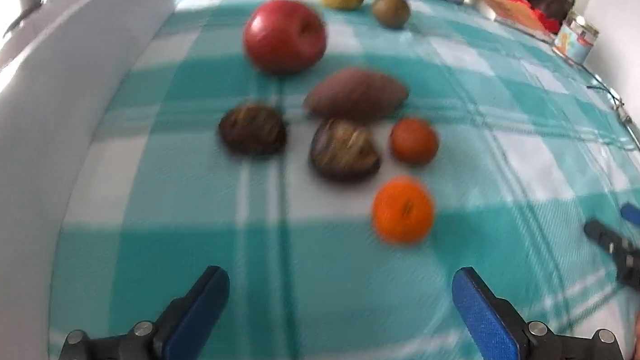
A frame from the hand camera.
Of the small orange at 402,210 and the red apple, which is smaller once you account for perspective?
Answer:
small orange
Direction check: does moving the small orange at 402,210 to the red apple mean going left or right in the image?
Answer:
left
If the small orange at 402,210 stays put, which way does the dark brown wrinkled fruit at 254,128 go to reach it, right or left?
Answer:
right
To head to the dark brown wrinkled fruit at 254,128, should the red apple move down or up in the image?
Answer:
down
